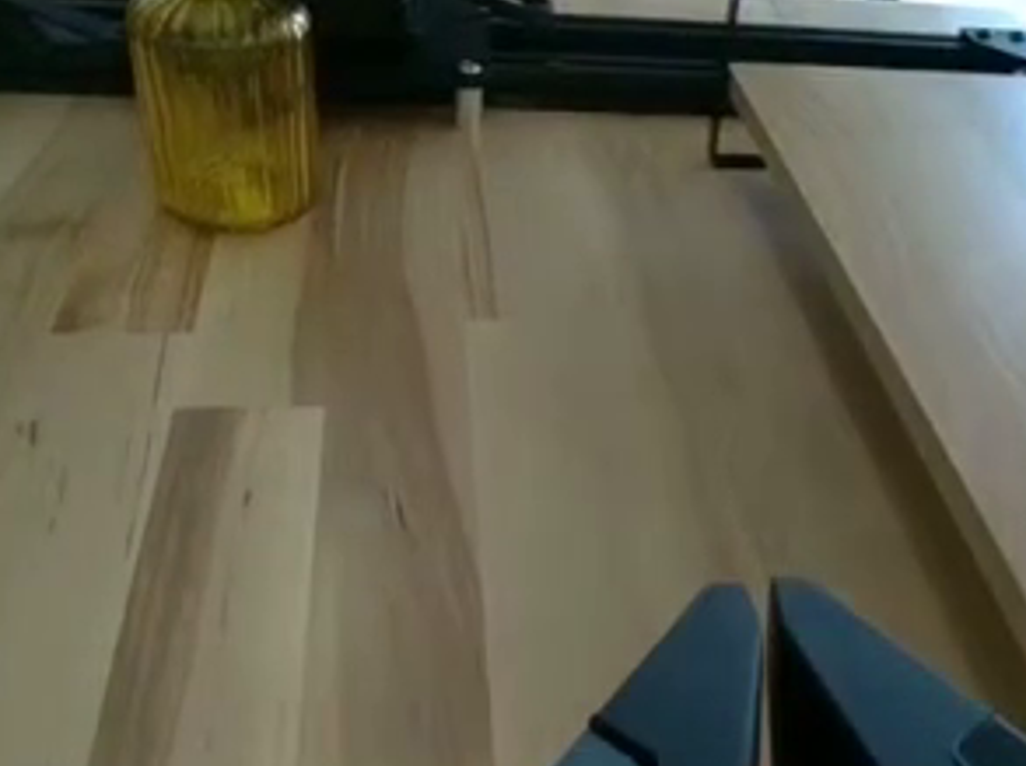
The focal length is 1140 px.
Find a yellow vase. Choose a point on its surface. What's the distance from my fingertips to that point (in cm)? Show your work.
Where the fingertips would meet: at (762, 627), depth ≈ 10.9 cm
Yellow vase: at (215, 19), depth ≈ 37.9 cm
Ahead = object depth - fingertip depth = 37.9 - 10.9 = 27.0 cm
Right of the fingertips ≈ -15.7 cm
Down from the fingertips ≈ -15.8 cm
Total distance = √(ahead² + right² + down²) = √(27.0² + (-15.7)² + (-15.8)²) = 35.0 cm
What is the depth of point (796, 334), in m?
0.410
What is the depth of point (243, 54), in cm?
38.4
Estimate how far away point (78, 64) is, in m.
0.486
